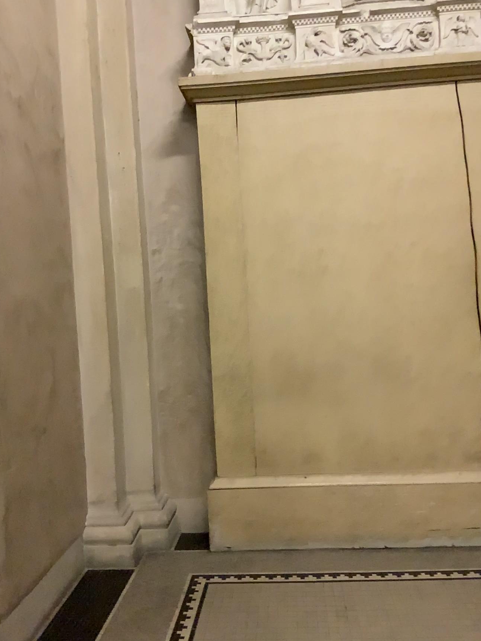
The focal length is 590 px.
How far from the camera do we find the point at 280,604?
2.74 meters

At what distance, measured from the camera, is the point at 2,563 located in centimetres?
240

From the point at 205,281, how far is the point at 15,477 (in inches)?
57.0

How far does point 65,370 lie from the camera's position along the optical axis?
10.1 feet

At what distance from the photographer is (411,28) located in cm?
325

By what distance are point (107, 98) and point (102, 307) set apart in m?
1.20

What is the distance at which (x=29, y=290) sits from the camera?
2682 mm

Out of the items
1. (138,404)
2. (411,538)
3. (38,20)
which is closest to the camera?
(38,20)

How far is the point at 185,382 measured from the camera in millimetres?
3662

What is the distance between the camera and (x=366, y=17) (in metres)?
3.29

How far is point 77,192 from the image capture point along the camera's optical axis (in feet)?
10.6

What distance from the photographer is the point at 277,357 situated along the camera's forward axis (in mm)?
3374

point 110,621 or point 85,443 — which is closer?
point 110,621

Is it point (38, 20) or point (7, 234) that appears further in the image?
point (38, 20)

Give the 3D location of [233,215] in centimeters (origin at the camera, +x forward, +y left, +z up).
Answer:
(335, 4, 60)

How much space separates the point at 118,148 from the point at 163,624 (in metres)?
2.50

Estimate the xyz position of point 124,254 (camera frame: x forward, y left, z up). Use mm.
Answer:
(3466, 679, 388)

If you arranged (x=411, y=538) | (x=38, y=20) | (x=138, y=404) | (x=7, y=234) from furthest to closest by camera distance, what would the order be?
1. (x=138, y=404)
2. (x=411, y=538)
3. (x=38, y=20)
4. (x=7, y=234)

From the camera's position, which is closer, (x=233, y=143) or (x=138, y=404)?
(x=233, y=143)

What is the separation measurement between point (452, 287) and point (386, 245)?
1.42 ft

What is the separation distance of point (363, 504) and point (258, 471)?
24.2 inches

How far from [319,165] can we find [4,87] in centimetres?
165

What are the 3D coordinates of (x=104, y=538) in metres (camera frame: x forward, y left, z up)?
(3.27, 0.74, -1.19)
